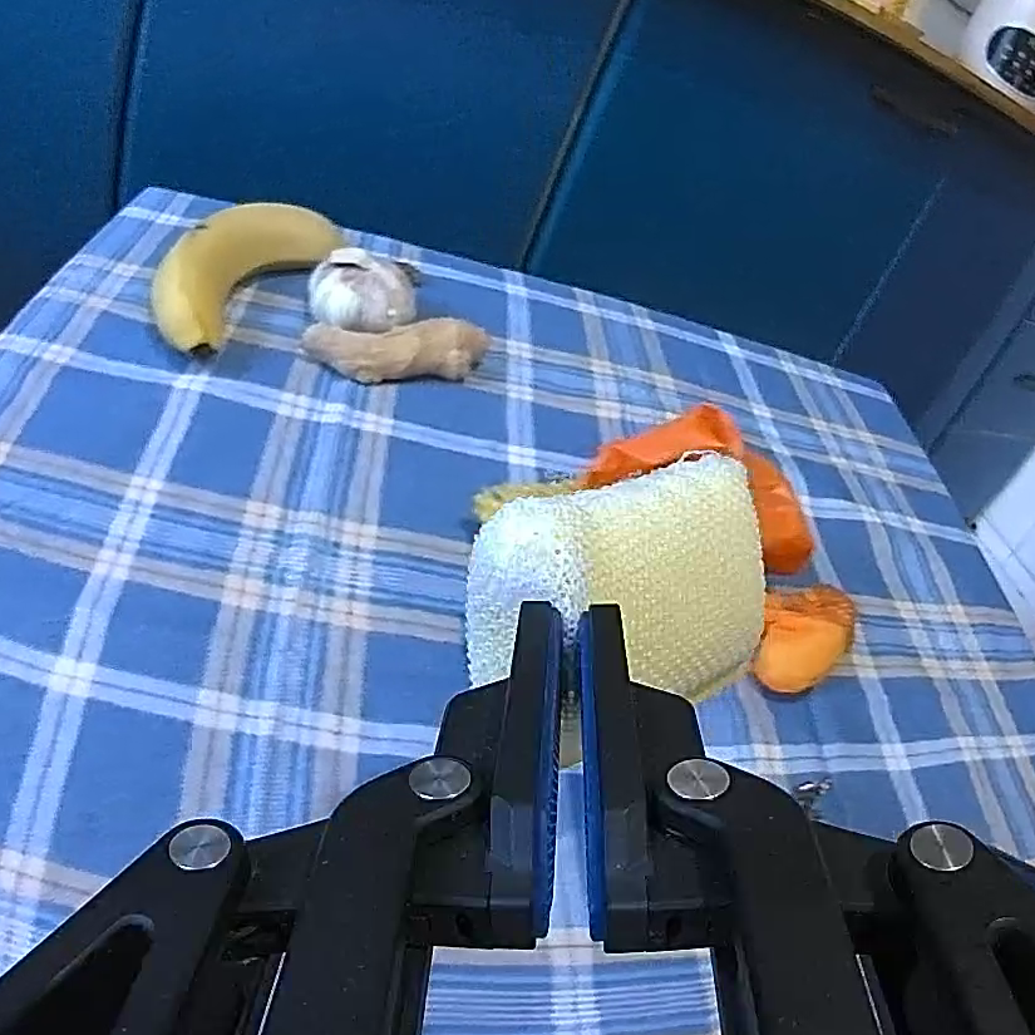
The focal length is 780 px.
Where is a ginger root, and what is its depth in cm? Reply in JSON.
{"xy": [443, 350], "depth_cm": 36.7}
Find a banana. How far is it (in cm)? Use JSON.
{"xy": [233, 242], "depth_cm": 35.8}
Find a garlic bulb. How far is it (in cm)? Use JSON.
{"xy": [359, 287], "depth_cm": 36.3}
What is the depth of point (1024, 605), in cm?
141.2
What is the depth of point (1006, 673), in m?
0.352
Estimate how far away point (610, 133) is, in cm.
65.7
